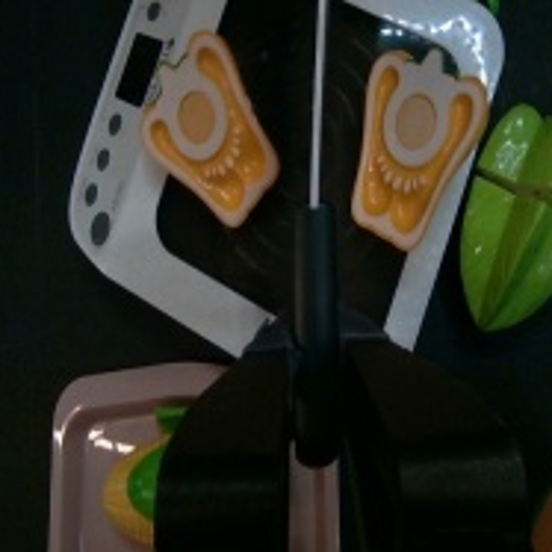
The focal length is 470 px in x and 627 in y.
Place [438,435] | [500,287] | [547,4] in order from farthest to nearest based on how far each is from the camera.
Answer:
[547,4] → [500,287] → [438,435]

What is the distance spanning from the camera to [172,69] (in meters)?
0.202

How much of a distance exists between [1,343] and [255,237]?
0.548 ft

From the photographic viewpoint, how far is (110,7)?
0.917 ft

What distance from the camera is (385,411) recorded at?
83 millimetres

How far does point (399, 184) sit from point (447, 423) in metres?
0.127

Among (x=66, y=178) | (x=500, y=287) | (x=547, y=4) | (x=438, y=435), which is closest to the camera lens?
(x=438, y=435)

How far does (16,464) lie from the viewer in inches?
10.48

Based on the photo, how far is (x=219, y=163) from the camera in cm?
20.5

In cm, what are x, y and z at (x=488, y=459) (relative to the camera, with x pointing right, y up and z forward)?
(3.3, -2.1, 7.2)

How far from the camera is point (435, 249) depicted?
0.666 ft

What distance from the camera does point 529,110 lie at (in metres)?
0.205

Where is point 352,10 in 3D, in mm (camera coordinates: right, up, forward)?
(37, 95, 220)

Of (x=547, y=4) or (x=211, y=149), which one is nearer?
(x=211, y=149)

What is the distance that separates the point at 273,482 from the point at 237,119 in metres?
0.154

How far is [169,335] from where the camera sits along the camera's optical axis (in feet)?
0.840

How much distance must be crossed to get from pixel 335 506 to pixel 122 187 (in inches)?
6.27

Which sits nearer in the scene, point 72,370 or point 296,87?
point 296,87

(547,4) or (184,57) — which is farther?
(547,4)

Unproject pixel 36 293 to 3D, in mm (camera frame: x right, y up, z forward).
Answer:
(-140, -8, 273)

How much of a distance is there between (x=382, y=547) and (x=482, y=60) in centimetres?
17.4

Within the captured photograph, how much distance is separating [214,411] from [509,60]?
22.7 cm

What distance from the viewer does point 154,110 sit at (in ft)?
0.664
